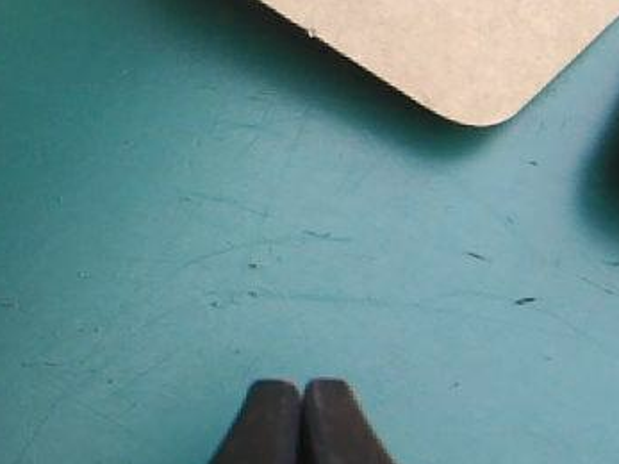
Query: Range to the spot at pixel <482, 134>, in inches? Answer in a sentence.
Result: The spot at pixel <482, 134> sits 10.8 inches from the camera.
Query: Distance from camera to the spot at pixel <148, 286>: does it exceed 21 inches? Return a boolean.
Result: False
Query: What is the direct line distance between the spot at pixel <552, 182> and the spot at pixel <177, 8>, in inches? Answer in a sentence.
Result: The spot at pixel <552, 182> and the spot at pixel <177, 8> sit about 5.1 inches from each other.
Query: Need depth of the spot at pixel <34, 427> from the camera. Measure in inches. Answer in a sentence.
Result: The spot at pixel <34, 427> is at a depth of 9.6 inches.
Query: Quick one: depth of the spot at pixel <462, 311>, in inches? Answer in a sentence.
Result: The image puts the spot at pixel <462, 311> at a depth of 10.4 inches.
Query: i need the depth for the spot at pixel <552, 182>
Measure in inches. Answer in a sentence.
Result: The spot at pixel <552, 182> lies at roughly 10.8 inches from the camera.
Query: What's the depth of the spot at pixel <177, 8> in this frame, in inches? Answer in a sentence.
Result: From the viewpoint of this photo, the spot at pixel <177, 8> is 10.8 inches away.
